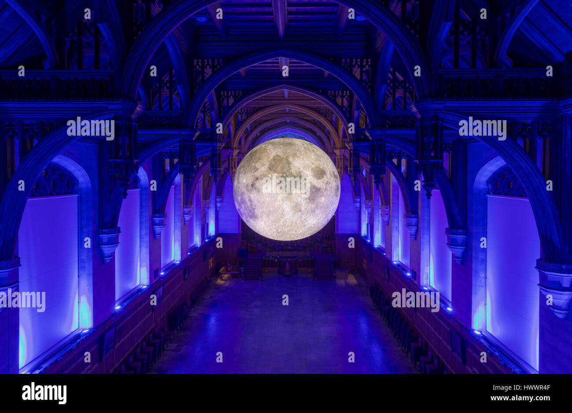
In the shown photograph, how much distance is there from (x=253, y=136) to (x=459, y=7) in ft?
57.8

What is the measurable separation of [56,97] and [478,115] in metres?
6.71

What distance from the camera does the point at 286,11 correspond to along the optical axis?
9.26 metres

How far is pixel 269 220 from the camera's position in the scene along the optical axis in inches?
291

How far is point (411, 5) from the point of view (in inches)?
299

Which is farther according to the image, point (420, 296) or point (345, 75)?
point (420, 296)

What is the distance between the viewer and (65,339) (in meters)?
8.70

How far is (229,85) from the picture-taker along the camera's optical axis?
45.4 feet

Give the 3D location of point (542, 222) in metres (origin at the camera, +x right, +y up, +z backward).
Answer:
(4.03, -0.25, -6.23)

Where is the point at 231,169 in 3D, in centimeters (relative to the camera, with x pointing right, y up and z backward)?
(-261, 176, -1905)

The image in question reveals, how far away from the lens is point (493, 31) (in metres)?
6.43

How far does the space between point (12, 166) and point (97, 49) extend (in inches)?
94.6

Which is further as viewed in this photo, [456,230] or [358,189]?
[358,189]

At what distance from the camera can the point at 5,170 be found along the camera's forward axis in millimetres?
6516

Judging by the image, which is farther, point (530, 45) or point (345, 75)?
point (345, 75)

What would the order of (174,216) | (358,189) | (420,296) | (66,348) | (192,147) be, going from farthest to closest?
(358,189) → (174,216) → (420,296) → (192,147) → (66,348)

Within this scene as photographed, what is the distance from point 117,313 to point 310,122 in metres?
16.0

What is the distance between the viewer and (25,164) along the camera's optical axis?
256 inches

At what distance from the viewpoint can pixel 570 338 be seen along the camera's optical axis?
5941 millimetres

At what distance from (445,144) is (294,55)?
4444 millimetres

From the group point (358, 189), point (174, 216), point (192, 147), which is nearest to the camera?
point (192, 147)

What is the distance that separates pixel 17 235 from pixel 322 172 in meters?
5.42

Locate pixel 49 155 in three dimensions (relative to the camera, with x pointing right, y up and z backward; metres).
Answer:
(-3.97, 0.86, -6.66)
